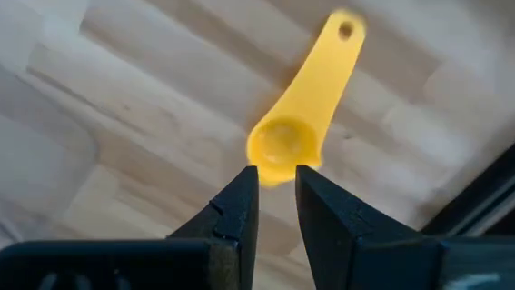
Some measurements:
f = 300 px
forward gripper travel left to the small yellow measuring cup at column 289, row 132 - 105 mm.
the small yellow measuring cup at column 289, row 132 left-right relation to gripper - Right.
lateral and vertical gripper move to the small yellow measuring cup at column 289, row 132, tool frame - 16 mm right and 23 mm down.
